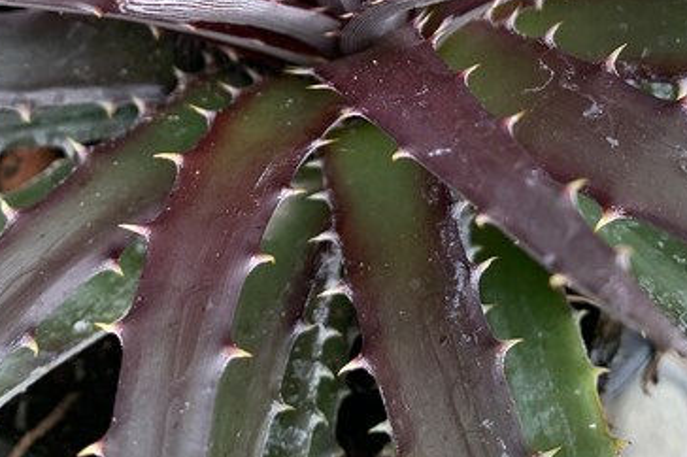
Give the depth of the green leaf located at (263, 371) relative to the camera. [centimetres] 49.4 centimetres
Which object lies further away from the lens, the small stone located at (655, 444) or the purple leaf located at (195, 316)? the small stone
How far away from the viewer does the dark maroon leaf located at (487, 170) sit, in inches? 16.1 inches
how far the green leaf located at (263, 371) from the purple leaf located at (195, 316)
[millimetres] 59 millimetres
